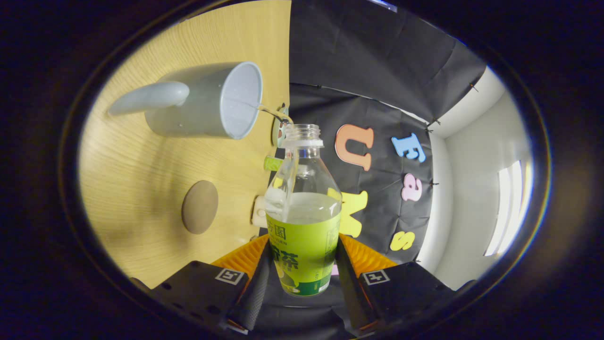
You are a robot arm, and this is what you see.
Going by depth from the camera, is pixel (380, 120) the nearer one relative to pixel (285, 181)? True or false?
Answer:
False.
Going by depth from the camera, is pixel (365, 77) the nearer one relative to the bottle at (305, 222)? True or false?
Answer:
False.
Going by depth from the camera, is pixel (304, 64) the nearer one relative to pixel (282, 250)? True or false?
Answer:
False.
From this vantage point, how far off is pixel (403, 209) (centimeters)? Use a full sentence.
Answer:
Relative to the camera, pixel (403, 209) sits at a depth of 90.9 cm.
How far does pixel (426, 220) lie from the point of view of this shot (centimeters)? Use a full sentence.
Answer:
The estimated depth of pixel (426, 220) from the camera is 93.4 cm.
How long would a straight line from pixel (380, 120) to the bottle at (305, 222) be (centimeters)? Use a full sentence.
Answer:
The Euclidean distance from pixel (380, 120) to the bottle at (305, 222) measures 116.3 cm.
what is distance between pixel (304, 64) and pixel (282, 250)
(Unit: centimeters) Use a full sentence.
Answer:
The vector from pixel (304, 64) to pixel (282, 250) has a length of 107.6 cm.
